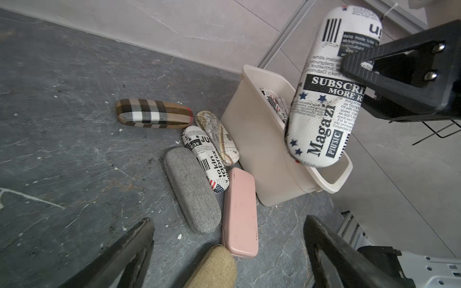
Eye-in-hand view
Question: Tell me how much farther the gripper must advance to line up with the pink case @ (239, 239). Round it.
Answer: Estimated 12 cm.

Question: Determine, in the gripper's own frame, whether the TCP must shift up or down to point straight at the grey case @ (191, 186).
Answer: Move down.

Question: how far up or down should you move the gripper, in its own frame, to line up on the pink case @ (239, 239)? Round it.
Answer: Around 20 cm down, I think.

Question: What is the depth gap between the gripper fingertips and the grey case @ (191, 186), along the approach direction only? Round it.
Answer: Something like 16 cm.

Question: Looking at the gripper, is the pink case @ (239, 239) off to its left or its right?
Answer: Right!

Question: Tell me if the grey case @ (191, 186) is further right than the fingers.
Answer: No.

